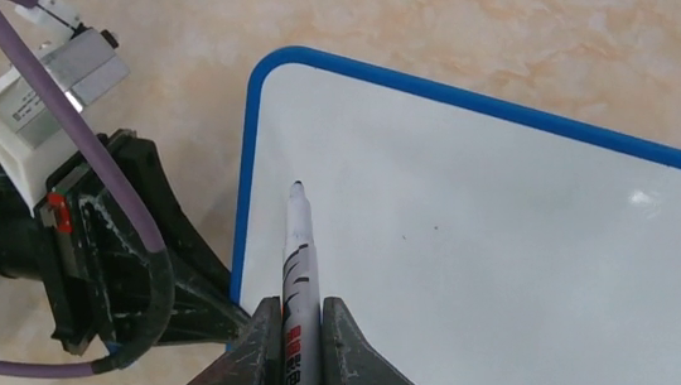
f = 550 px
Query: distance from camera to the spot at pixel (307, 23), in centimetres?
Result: 40.9
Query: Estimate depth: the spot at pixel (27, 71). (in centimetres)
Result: 17.4
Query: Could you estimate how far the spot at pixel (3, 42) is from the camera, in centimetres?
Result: 17.1
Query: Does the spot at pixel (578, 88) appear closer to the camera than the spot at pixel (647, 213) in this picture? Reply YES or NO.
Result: NO
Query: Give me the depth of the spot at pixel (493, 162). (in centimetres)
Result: 21.8
